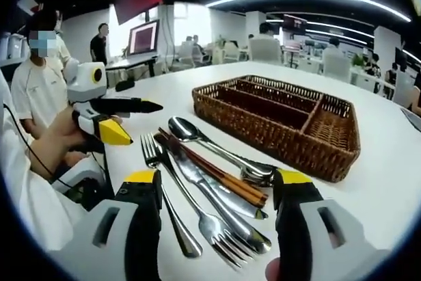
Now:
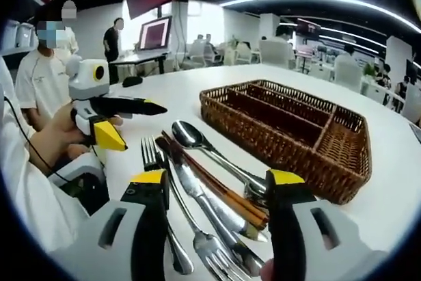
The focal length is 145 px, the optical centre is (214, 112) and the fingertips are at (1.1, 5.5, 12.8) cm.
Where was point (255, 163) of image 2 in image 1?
[249, 150]
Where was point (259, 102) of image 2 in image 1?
[248, 95]
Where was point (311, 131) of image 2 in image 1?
[300, 118]
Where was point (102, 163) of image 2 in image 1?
[101, 167]
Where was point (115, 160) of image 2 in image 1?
[117, 158]
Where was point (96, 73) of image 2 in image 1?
[94, 75]
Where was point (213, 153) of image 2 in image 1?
[209, 144]
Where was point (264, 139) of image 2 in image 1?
[254, 128]
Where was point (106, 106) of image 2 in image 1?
[104, 107]
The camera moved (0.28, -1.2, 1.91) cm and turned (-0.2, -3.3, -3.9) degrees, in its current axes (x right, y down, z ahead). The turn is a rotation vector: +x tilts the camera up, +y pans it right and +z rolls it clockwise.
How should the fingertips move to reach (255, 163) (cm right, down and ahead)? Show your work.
Match in image 1: (249, 150)
Lens distortion: too large to triangulate
Depth ≈ 19.8 cm
Right of the camera ≈ 6.0 cm
Down from the camera ≈ 7.6 cm
Offset = (right, down, depth) - fingertips = (6.0, 7.6, 19.8) - (1.1, 5.5, 12.8) = (4.9, 2.1, 7.0) cm
Between the fingers? no
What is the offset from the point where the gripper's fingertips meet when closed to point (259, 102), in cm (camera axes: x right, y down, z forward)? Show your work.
Match in image 1: (248, 95)
Lens distortion: small
Corrected for the turn = (248, 95) rotated by (0.2, 3.3, 3.9) degrees = (258, 97)
Shift in y = 97 - 102 = -5 px, too small to triangulate
Depth ≈ 29.0 cm
Right of the camera ≈ 9.3 cm
Down from the camera ≈ -1.9 cm
Offset = (right, down, depth) - fingertips = (9.3, -1.9, 29.0) - (1.1, 5.5, 12.8) = (8.2, -7.4, 16.2) cm
Between the fingers? no
